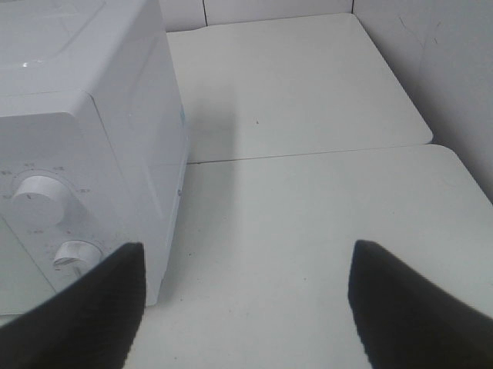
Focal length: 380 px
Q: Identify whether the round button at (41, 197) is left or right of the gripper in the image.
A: left
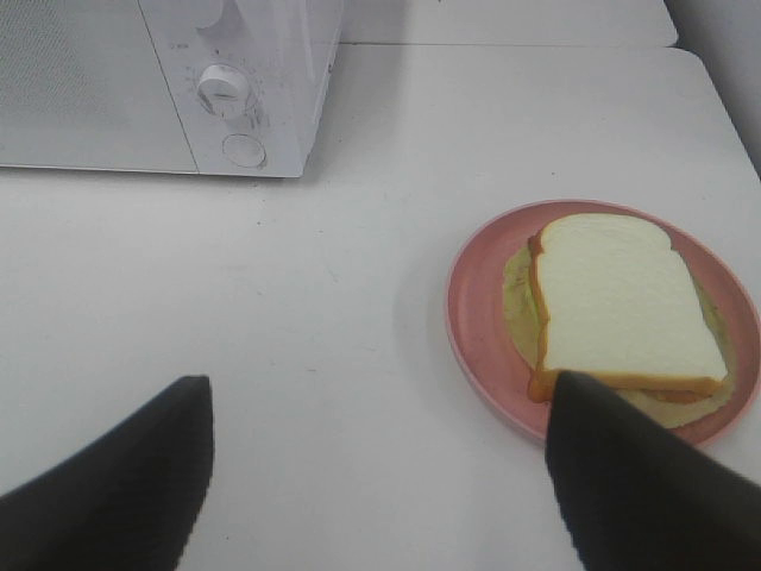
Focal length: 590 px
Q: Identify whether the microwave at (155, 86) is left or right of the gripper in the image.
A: left
